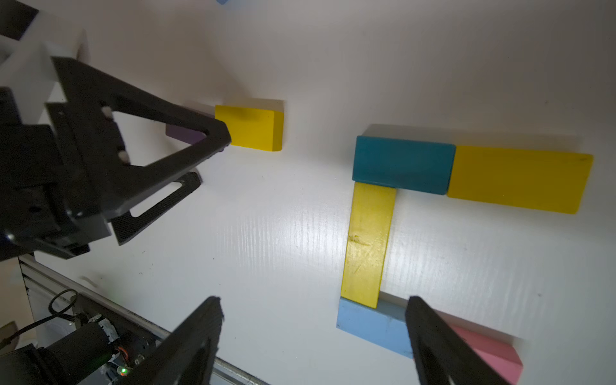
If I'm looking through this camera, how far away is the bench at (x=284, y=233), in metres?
Around 0.196 metres.
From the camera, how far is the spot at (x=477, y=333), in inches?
Around 6.1 inches.
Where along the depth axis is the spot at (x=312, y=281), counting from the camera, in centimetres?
Around 19.5 centimetres.
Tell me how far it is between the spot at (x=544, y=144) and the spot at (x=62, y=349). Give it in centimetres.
Around 54.4 centimetres.
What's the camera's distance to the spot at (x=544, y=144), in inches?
Around 4.9 inches.
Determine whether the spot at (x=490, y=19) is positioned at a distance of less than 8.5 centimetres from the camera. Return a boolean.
False
